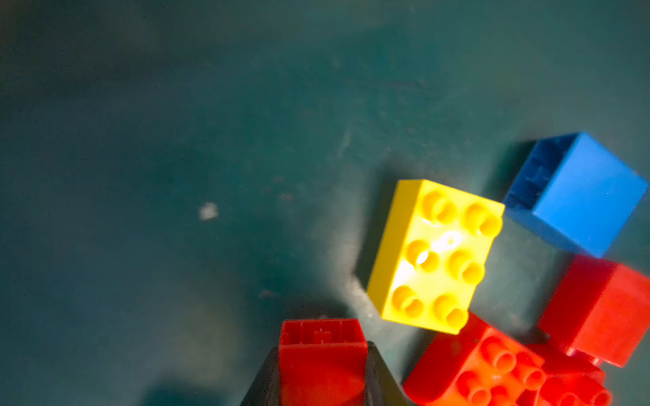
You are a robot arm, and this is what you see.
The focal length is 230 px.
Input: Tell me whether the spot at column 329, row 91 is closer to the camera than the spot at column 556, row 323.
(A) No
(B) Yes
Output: (B)
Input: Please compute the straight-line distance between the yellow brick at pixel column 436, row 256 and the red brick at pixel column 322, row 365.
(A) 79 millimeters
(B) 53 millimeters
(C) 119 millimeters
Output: (B)
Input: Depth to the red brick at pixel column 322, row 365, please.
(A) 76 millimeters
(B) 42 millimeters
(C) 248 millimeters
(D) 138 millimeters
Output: (A)
